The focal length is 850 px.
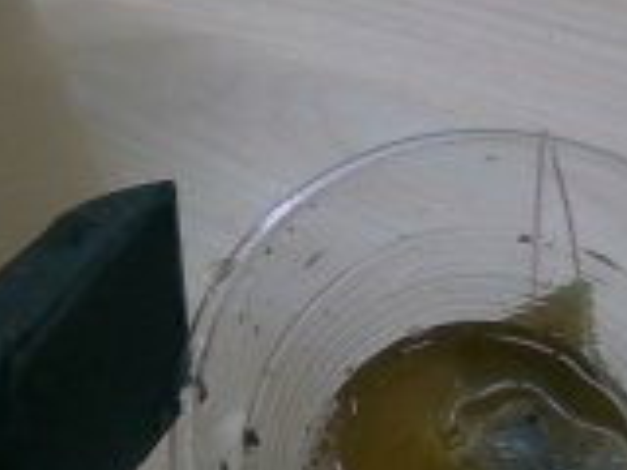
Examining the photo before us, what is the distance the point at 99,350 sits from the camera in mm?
79

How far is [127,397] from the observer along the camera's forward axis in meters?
0.085

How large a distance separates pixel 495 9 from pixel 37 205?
141mm

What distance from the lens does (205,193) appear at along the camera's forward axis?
0.229 metres

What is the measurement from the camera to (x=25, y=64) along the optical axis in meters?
0.185

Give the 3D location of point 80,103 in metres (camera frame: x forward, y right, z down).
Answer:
(0.252, -0.065, -0.038)

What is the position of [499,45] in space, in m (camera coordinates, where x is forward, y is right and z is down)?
(0.243, 0.055, -0.056)

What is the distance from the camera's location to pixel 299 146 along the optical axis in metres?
0.233

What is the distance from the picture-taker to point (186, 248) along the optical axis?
0.222 m

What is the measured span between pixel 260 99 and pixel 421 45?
0.163 ft

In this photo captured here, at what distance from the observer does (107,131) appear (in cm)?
24.6

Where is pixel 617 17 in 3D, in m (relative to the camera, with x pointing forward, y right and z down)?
(0.243, 0.092, -0.066)

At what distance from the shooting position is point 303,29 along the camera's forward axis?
0.845 ft

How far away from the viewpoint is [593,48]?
23.7 centimetres
